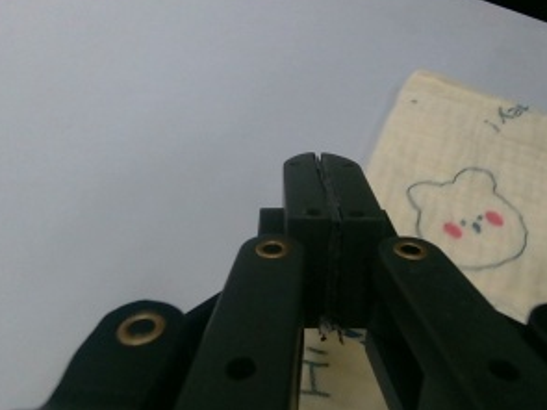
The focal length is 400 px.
The spot at pixel (210, 145) sits 8 in from the camera.
Comparing the spot at pixel (408, 4) with the spot at pixel (36, 192), the object at greater depth is the spot at pixel (408, 4).
Seen from the camera, the spot at pixel (228, 288) lies at a depth of 3 in.
The actual distance between the spot at pixel (206, 15) and the spot at pixel (210, 145) is close to 5 in.
The camera sees the spot at pixel (206, 15) at a depth of 11 in.
Between the spot at pixel (468, 273) and the spot at pixel (408, 4), the distance is 8 in.
The spot at pixel (178, 149) and the spot at pixel (228, 288) sit about 6 in from each other.
